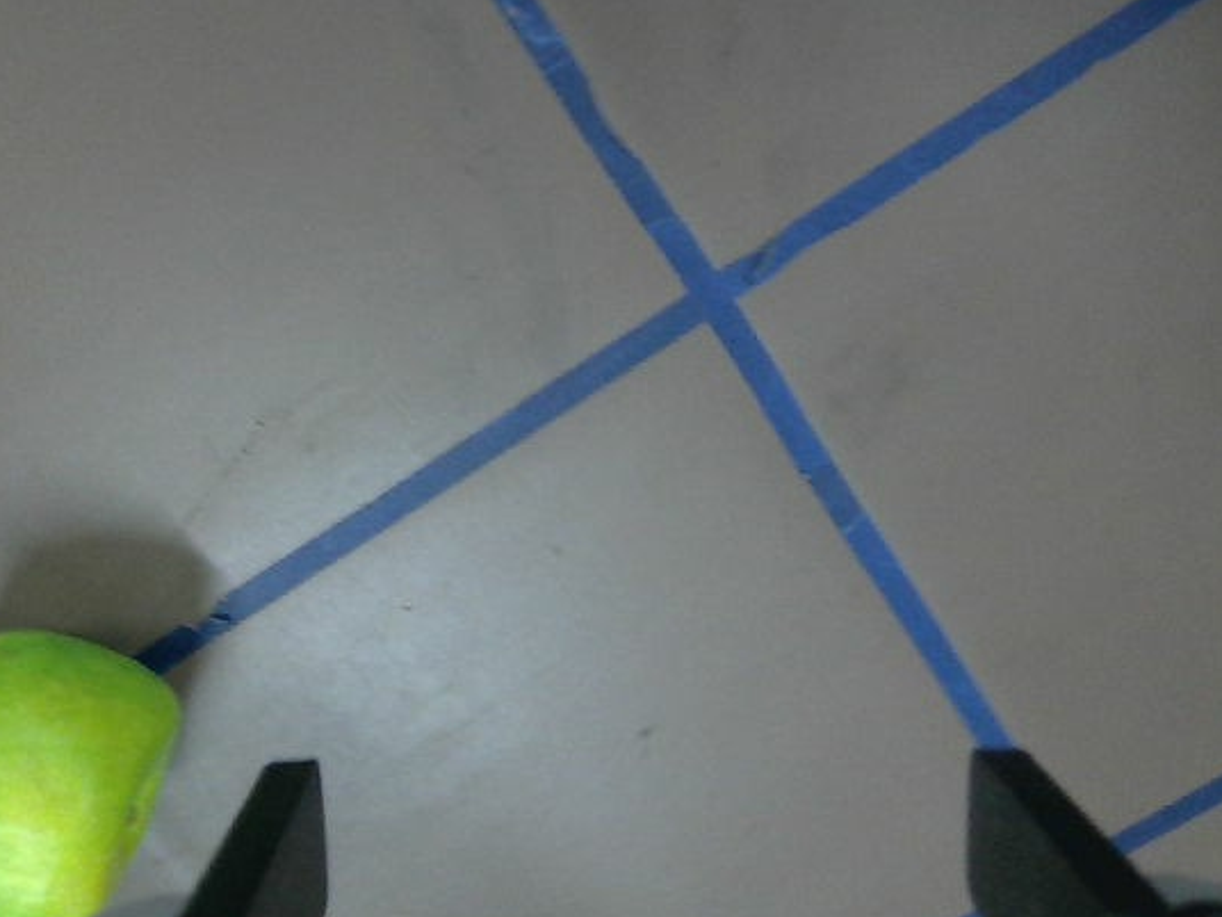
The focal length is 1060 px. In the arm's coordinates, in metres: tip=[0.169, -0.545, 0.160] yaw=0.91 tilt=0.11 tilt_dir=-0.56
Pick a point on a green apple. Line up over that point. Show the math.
Green apple: at (12, 783)
Spot straight below the gripper: (595, 473)
Gap right in the picture ≈ -0.155 m
Gap up in the picture ≈ -0.063 m
Picture right, in the arm's axes = (cos(yaw), sin(yaw)) = (cos(0.91), sin(0.91)) = (0.614, 0.790)
Picture up, in the arm's axes = (-sin(yaw), cos(yaw)) = (-0.790, 0.614)
Move = gap right × picture right + gap up × picture up = -0.155 × (0.614, 0.790) + (-0.063) × (-0.790, 0.614) = (-0.045, -0.161) m
Target = tip + move = (0.169, -0.545) + (-0.045, -0.161) = (0.124, -0.706) m
Distance to move = √((-0.045)² + (-0.161)²) = 0.167 m
Already lined up (within 0.02 m)? 0.167 ≥ 0.02, so no
